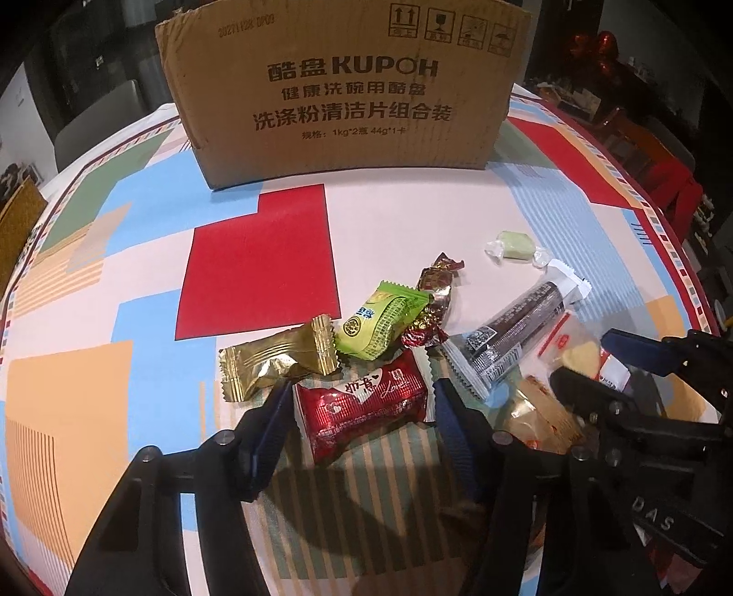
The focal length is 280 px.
Given the brown twist candy at (434, 298) and the red snack packet at (362, 406), return the one farther from the camera. Use a full sentence. Of the brown twist candy at (434, 298) and the red snack packet at (362, 406), the one with the larger depth is the brown twist candy.
Report the depth value at the gold packet at (275, 362). Answer in mm. Use a full sentence. The distance between the lens and the gold packet at (275, 362) is 121 mm.
The green packet at (382, 323) or the spot at (355, 157), farther from camera? Use a full sentence. Comparing the green packet at (382, 323) with the spot at (355, 157), the object at greater depth is the spot at (355, 157).
Depth to the open cardboard box at (348, 87), please. Answer in mm. Use a full sentence. The z-distance from the camera to the open cardboard box at (348, 87) is 131 mm.
